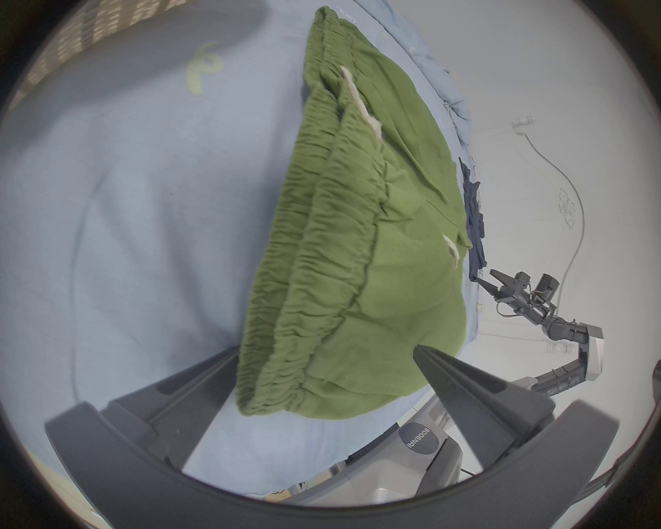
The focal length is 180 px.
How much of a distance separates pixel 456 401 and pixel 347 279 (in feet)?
0.23

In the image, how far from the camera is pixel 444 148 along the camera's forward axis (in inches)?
9.00

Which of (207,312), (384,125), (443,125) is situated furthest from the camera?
(443,125)

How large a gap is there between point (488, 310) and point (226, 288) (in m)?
1.10

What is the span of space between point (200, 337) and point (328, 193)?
83 millimetres

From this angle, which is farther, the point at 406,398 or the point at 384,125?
the point at 406,398

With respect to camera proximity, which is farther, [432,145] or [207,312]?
[432,145]

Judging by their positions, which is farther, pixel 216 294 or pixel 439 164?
pixel 439 164

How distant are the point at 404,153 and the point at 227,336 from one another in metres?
0.19

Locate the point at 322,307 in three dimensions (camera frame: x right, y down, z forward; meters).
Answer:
(-0.003, 0.017, 0.070)

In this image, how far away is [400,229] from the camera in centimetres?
8.6

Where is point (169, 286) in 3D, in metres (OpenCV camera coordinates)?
(-0.064, 0.009, 0.056)

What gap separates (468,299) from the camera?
1.717 feet

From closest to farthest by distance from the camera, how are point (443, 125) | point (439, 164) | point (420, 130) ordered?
1. point (420, 130)
2. point (439, 164)
3. point (443, 125)

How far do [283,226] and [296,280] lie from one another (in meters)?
0.03

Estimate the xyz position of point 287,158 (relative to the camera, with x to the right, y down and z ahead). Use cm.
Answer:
(-2.5, -6.0, 9.1)

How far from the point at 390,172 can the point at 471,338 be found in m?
0.98

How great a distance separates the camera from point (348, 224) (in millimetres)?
72

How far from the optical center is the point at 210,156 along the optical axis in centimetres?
6.5

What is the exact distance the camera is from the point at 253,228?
81 mm

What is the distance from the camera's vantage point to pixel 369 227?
0.08 meters

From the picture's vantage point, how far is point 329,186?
0.07 m

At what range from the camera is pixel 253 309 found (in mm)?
71
